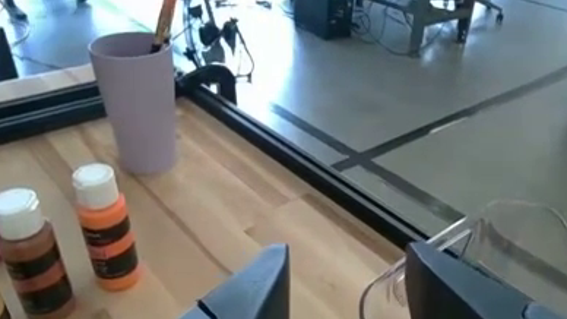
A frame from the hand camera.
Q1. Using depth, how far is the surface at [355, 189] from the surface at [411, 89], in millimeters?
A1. 2505 millimeters.

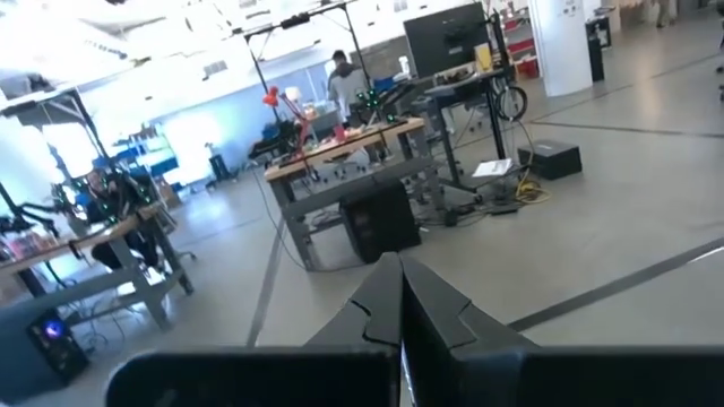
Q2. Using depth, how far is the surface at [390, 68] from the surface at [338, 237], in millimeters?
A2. 2404 millimeters.

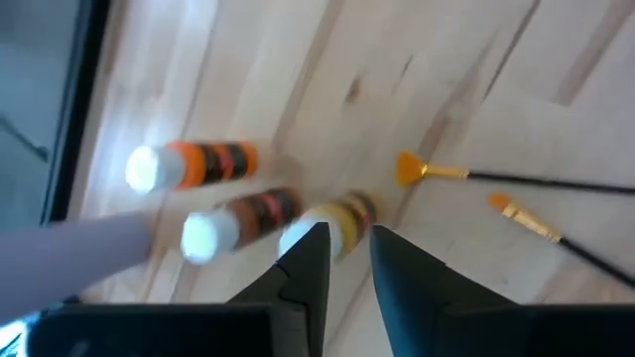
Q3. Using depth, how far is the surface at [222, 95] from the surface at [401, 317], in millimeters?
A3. 257 millimeters.

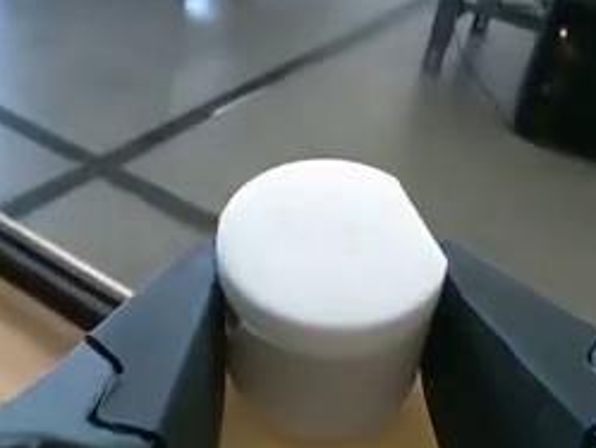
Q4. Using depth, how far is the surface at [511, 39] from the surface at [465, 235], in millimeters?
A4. 1580 millimeters.

